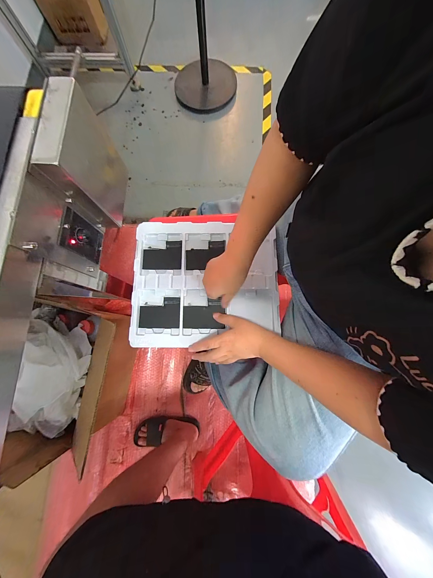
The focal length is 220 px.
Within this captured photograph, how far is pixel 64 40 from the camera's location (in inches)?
48.23

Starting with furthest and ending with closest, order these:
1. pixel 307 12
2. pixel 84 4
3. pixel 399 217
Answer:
pixel 307 12 > pixel 84 4 > pixel 399 217

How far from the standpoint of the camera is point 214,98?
1.118m

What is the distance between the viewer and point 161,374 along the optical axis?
35.75 inches

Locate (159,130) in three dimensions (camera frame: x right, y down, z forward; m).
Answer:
(-0.316, -0.864, 1.141)

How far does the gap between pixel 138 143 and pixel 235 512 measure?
147.8 cm

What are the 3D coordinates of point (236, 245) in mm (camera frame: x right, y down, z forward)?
(31, -71, 345)

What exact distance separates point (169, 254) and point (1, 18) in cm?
140.1

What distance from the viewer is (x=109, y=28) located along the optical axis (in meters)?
1.118

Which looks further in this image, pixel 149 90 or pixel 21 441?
pixel 149 90

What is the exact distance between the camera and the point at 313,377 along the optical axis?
12.50 inches

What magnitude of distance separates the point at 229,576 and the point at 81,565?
0.269m

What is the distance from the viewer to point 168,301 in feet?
1.549

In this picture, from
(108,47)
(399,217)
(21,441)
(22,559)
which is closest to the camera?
(399,217)

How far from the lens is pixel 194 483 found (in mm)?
833

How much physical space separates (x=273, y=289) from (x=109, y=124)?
4.132ft

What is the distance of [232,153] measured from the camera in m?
1.104

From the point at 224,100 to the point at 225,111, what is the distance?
0.182 ft

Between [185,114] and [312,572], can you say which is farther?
[185,114]

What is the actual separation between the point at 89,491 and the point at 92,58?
1.933m

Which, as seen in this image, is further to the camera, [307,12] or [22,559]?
[307,12]

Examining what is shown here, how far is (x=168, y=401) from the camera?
0.902m

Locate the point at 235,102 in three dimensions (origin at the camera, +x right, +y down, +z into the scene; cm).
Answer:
(9.6, -100.5, 113.7)
